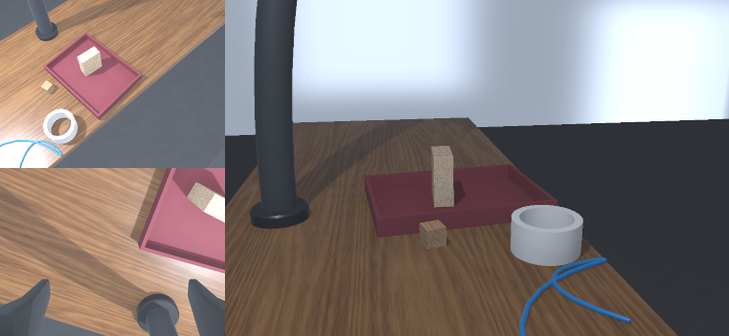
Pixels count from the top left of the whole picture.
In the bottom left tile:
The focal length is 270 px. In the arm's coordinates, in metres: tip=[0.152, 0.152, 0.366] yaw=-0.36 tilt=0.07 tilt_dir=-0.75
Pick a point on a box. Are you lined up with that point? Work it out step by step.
Box: pixel (219, 206)
Going straight down, the gripper lands at: (106, 172)
Gap right in the picture ≈ 0.171 m
Gap up in the picture ≈ -0.037 m
Picture right, in the arm's axes = (cos(yaw), sin(yaw)) = (cos(-0.36), sin(-0.36)) = (0.936, -0.352)
Picture up, in the arm's axes = (-sin(yaw), cos(yaw)) = (0.352, 0.936)
Move = gap right × picture right + gap up × picture up = 0.171 × (0.936, -0.352) + (-0.037) × (0.352, 0.936) = (0.147, -0.095) m
New position = tip + move = (0.152, 0.152) + (0.147, -0.095) = (0.299, 0.057) m
Length of the move = √(0.147² + (-0.095)²) = 0.175 m
Lined up (within 0.02 m)? 0.175 ≥ 0.02, so no
